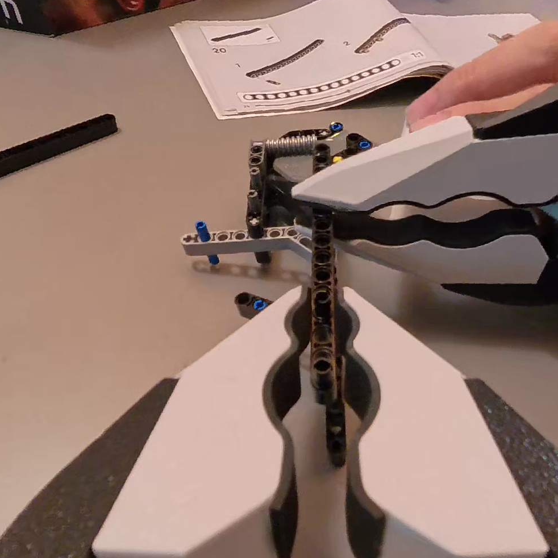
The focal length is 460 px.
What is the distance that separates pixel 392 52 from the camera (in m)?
0.359

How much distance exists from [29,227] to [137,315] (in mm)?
75

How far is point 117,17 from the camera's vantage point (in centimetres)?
38.6

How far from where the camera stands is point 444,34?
441mm

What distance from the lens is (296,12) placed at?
0.414 m

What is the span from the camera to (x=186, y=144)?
296 mm

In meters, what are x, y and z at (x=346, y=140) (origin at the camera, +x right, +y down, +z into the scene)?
(0.035, -0.065, 0.232)

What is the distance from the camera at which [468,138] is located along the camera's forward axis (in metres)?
0.149

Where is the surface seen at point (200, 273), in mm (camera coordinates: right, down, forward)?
(-36, 0, 229)

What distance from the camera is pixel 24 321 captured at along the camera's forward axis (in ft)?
0.665

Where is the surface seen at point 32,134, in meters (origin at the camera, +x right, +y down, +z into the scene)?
(-0.135, -0.076, 0.287)

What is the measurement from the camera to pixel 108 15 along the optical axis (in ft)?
1.251

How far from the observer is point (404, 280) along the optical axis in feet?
0.776
